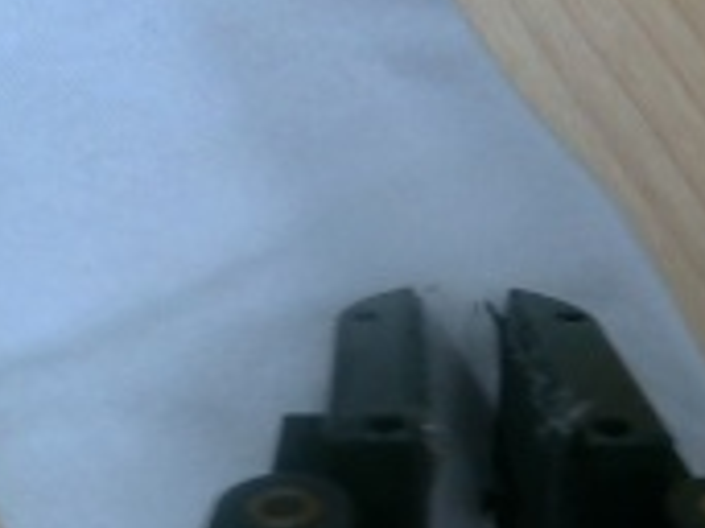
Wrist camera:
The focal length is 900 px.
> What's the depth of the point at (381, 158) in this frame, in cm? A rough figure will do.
10 centimeters.
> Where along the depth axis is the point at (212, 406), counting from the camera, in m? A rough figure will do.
0.09 meters.
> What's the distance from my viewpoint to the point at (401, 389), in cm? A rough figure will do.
8 centimeters.
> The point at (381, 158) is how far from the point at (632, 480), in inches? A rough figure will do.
2 inches.
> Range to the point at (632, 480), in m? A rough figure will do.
0.07 meters.
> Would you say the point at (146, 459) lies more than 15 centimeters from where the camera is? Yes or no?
No.
